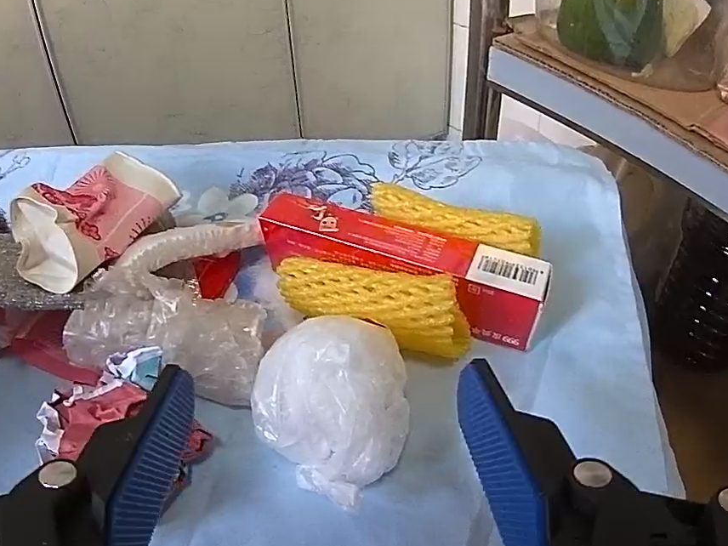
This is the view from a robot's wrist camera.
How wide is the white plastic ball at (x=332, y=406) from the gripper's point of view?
About 0.06 metres.
